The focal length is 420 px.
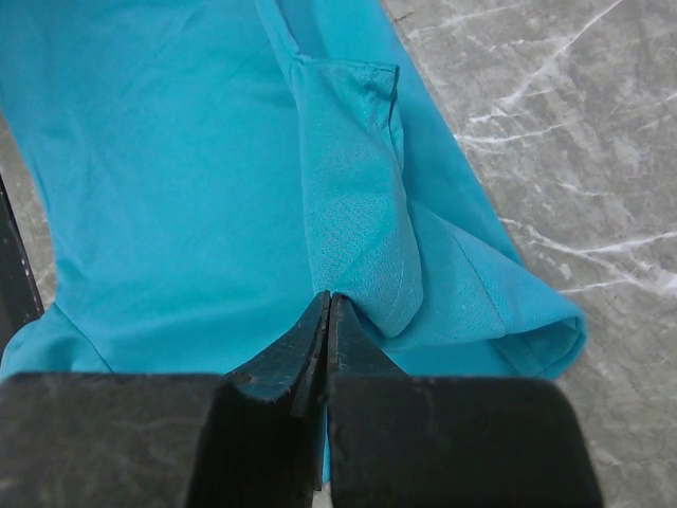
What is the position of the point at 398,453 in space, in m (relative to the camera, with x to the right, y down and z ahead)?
(0.004, 0.015, 0.030)

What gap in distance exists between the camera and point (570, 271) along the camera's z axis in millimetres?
243

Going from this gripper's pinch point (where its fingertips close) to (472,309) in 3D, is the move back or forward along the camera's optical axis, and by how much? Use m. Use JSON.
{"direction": "forward", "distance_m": 0.045}

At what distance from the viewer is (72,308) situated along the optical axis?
0.332 m

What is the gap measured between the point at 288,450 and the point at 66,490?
32 millimetres

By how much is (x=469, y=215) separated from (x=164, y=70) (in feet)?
0.888

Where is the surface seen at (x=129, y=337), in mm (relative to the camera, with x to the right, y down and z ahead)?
(-168, 66, 320)

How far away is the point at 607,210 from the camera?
0.238 metres

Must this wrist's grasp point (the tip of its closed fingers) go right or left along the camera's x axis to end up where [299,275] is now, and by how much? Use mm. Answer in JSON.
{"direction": "left", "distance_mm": 27}

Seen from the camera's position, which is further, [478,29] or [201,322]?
[201,322]

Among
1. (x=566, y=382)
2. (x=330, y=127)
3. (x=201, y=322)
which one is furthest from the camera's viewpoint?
(x=201, y=322)

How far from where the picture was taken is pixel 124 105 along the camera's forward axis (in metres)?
0.350

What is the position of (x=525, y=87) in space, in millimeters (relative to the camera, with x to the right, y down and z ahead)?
(111, -102, 256)

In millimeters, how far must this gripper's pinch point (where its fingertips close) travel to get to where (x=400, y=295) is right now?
28

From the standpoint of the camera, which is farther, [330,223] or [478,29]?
[478,29]

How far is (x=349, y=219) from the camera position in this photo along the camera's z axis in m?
0.166

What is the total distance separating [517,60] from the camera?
10.17 inches

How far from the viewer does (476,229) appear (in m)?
0.254

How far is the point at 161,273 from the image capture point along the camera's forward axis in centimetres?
32.6

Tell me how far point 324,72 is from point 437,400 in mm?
201

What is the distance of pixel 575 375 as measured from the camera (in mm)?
238

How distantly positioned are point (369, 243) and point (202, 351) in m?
0.204

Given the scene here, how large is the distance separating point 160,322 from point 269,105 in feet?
0.600

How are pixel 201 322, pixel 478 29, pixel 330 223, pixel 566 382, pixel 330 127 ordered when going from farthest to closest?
pixel 201 322, pixel 478 29, pixel 566 382, pixel 330 127, pixel 330 223

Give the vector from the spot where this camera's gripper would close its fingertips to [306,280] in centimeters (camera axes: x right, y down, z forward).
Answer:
(-2.3, 0.2, 14.2)

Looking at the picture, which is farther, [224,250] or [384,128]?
[224,250]

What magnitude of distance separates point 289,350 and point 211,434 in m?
0.060
